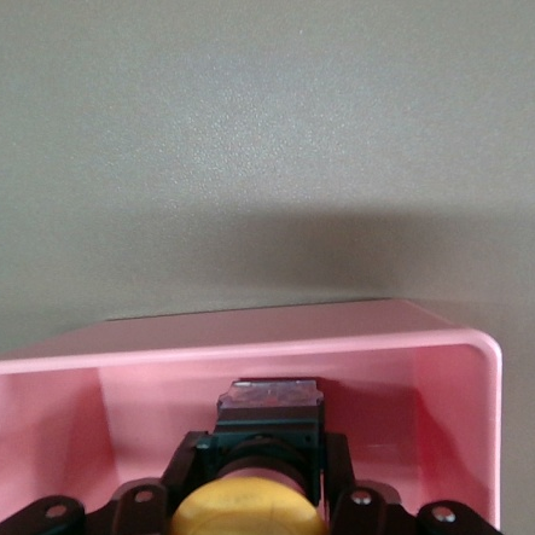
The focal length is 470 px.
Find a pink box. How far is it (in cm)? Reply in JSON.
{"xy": [460, 399], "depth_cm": 13.9}
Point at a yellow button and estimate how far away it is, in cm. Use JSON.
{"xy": [244, 528], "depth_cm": 10.7}
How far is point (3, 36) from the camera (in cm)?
16.8
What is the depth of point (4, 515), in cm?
13.5
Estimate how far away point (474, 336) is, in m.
0.11
